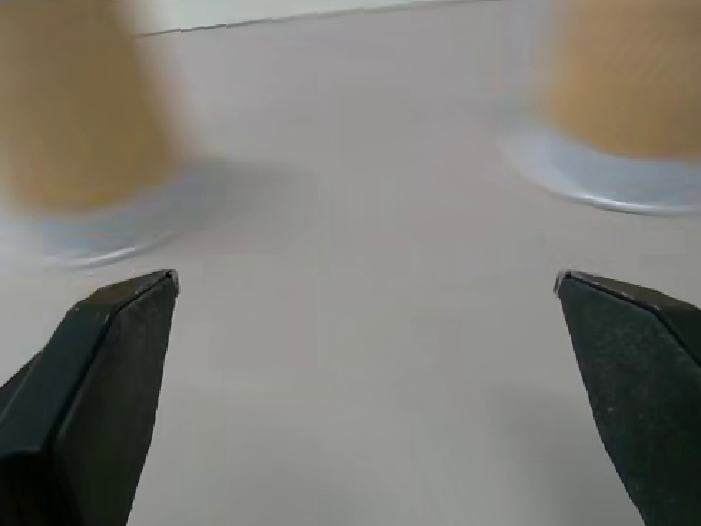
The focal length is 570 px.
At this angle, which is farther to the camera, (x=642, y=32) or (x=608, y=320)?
(x=642, y=32)

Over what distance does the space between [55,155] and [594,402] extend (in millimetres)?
159

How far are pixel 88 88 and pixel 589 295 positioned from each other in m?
0.142

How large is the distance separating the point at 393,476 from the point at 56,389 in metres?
0.076

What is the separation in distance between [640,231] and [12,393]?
177 mm

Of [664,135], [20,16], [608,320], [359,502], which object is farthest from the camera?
[664,135]

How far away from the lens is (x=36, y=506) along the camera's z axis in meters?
0.059

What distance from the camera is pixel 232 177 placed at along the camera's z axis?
0.682ft

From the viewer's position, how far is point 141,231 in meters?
0.185

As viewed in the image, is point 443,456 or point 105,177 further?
point 105,177

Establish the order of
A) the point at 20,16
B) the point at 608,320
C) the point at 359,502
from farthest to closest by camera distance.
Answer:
the point at 20,16 → the point at 359,502 → the point at 608,320

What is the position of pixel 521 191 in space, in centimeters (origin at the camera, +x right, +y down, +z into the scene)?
(5.9, -2.5, 19.8)

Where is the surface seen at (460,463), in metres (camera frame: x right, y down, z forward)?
(0.022, 0.041, 0.116)

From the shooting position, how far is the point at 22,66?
152 millimetres

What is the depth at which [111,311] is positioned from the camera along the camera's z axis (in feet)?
0.241

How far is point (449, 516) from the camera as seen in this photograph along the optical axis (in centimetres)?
11.0

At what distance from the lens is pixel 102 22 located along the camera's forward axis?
0.498ft

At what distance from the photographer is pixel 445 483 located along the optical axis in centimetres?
11.5

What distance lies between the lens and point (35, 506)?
0.193 ft

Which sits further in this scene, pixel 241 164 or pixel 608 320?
pixel 241 164

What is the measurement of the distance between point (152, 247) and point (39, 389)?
122 millimetres

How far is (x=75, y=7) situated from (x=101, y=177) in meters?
0.050

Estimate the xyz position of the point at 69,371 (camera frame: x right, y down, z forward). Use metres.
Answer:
(-0.032, 0.013, 0.063)
